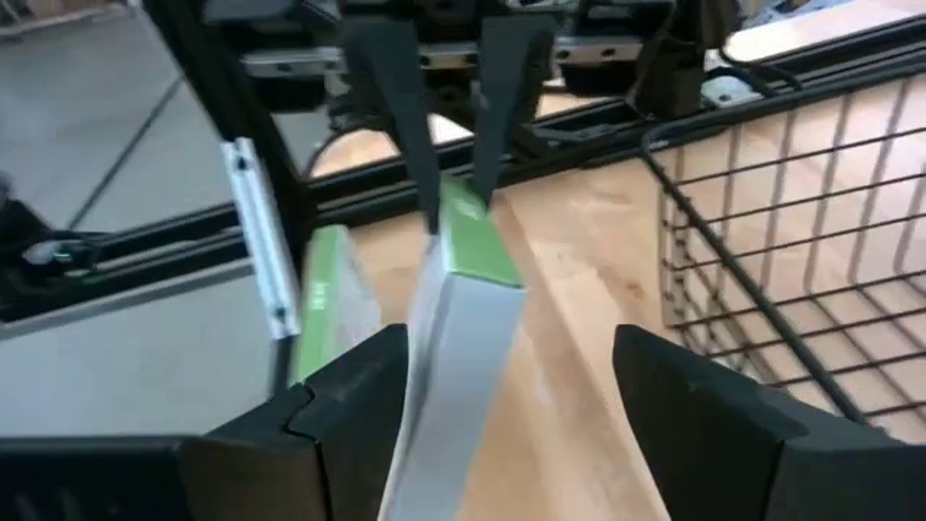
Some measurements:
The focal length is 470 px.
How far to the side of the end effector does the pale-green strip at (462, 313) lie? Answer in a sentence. Seen from the wrist camera, the pale-green strip at (462, 313) is offset from the fingertips by 0.4 inches left.
